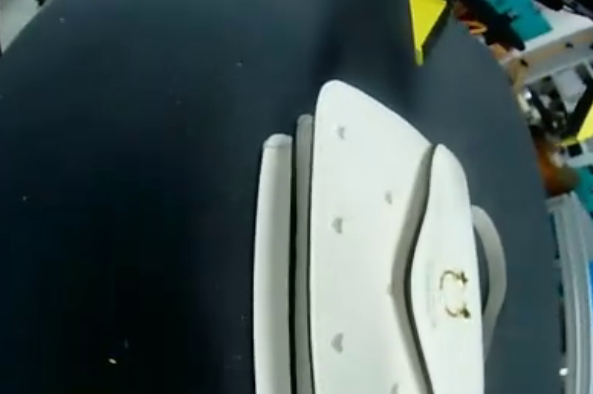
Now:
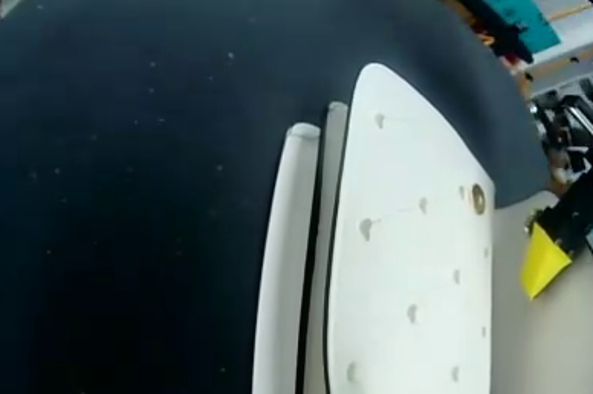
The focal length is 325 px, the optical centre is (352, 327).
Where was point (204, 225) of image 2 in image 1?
[199, 227]
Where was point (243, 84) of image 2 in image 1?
[225, 102]
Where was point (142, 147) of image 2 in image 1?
[143, 165]
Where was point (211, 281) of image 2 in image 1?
[208, 273]
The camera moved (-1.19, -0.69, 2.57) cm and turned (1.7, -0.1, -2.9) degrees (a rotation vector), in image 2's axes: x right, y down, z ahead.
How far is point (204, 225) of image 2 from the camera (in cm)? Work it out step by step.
In image 1: (199, 227)
Lens distortion: too large to triangulate
Depth by eye ≈ 12.0 cm
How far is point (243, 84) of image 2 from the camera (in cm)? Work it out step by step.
In image 1: (225, 102)
Lens distortion: too large to triangulate
Depth by eye ≈ 13.0 cm
